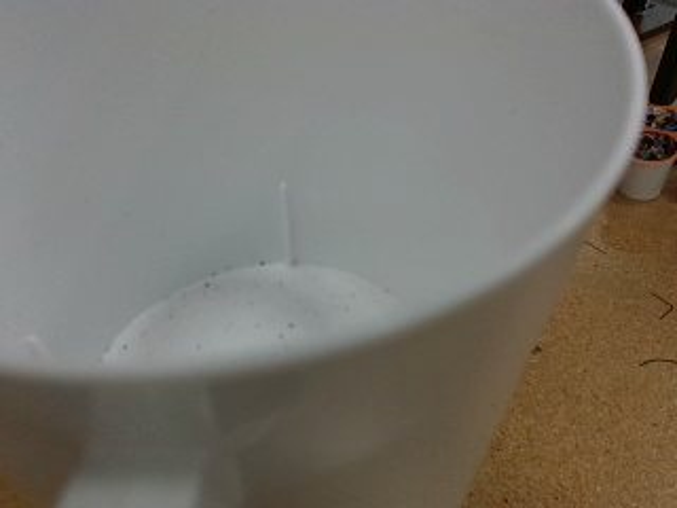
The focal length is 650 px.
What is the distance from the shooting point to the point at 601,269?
0.48m

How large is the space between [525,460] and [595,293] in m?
0.15

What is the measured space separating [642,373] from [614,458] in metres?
0.07

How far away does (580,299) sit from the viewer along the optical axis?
0.46m

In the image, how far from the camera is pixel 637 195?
0.54 m

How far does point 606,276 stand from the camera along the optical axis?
0.47 metres

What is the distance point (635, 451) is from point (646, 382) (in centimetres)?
5.3

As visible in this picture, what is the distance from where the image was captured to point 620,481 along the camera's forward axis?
351mm

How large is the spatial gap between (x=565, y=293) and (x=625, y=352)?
6.0 centimetres

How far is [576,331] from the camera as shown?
0.43 m

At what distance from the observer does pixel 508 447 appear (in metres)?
0.37

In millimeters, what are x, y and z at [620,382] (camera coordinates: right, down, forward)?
(167, 79, 401)

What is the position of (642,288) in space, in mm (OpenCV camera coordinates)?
(207, 25, 462)

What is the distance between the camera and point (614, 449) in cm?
36.6

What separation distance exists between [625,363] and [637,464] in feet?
0.24

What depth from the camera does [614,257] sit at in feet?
1.60

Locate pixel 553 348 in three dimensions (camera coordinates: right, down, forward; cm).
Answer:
(13.3, 6.2, 42.4)

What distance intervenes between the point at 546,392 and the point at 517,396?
0.02 m
